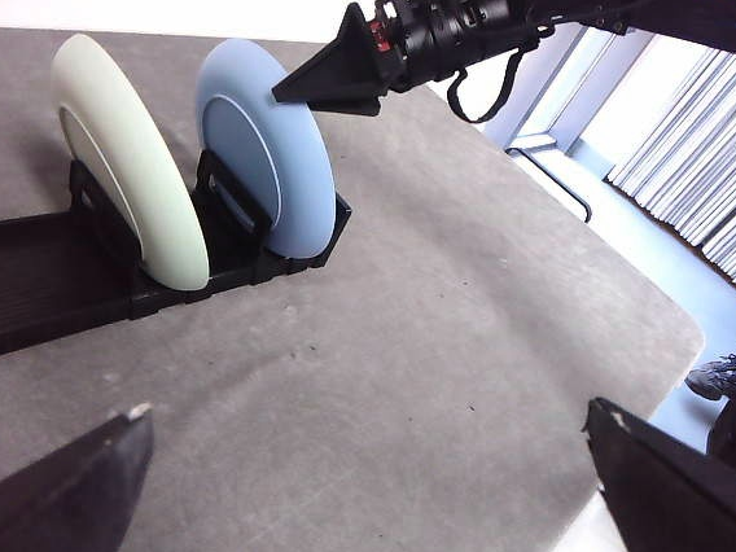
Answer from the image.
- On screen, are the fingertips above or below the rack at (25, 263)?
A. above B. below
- B
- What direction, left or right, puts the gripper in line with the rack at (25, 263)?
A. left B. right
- A
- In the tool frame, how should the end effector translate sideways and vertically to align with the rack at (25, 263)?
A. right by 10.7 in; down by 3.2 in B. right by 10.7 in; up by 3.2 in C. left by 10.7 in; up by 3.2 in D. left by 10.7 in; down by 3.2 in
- D
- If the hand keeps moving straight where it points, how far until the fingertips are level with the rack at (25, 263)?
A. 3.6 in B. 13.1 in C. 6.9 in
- B
